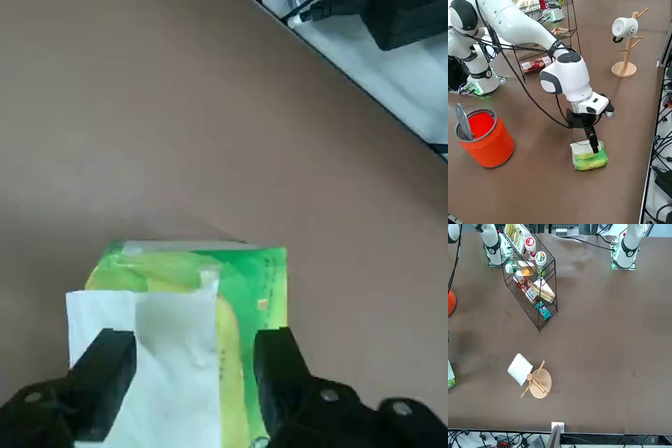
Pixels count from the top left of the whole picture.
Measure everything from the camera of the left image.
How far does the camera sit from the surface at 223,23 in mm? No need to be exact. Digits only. 258
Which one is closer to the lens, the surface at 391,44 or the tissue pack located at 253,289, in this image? tissue pack located at 253,289
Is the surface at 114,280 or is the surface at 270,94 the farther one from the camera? surface at 270,94
